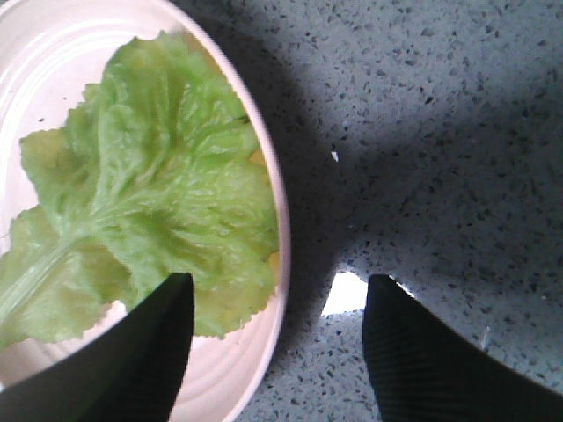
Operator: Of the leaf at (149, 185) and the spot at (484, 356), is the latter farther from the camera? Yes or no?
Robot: no
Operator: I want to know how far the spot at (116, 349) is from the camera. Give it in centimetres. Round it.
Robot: The camera is 8 cm from the spot at (116, 349).
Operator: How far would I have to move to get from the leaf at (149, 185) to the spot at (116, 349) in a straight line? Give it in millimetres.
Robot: I'd say 105 mm.
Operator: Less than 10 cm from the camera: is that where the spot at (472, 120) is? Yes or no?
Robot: no
